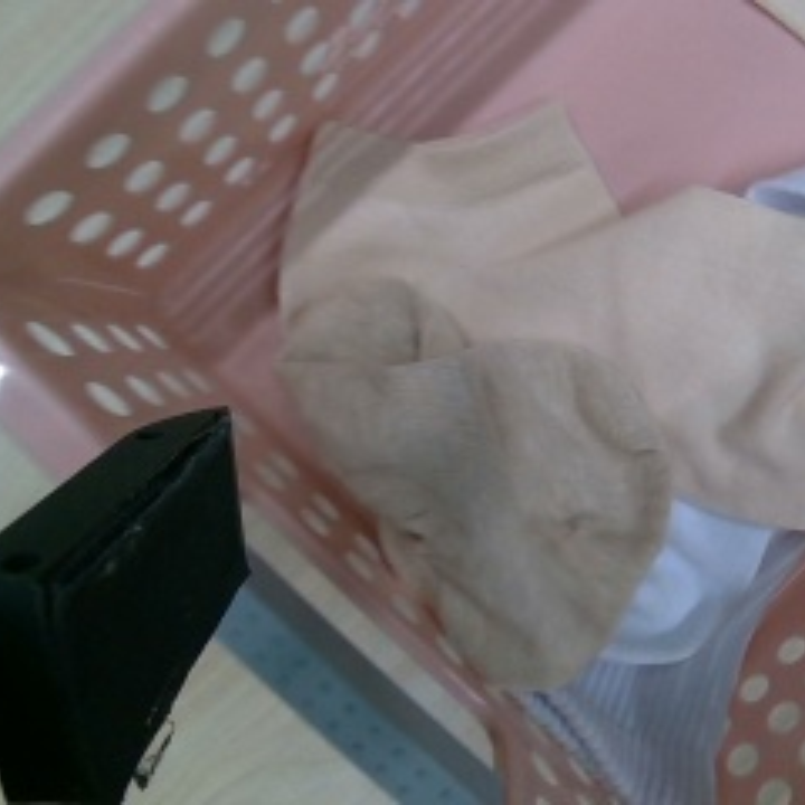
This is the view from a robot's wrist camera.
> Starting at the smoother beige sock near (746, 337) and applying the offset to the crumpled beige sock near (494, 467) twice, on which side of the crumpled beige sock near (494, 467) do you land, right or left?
Left
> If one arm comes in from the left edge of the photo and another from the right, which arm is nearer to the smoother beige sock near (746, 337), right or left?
Right
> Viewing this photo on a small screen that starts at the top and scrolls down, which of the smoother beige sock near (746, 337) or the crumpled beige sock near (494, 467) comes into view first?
The smoother beige sock
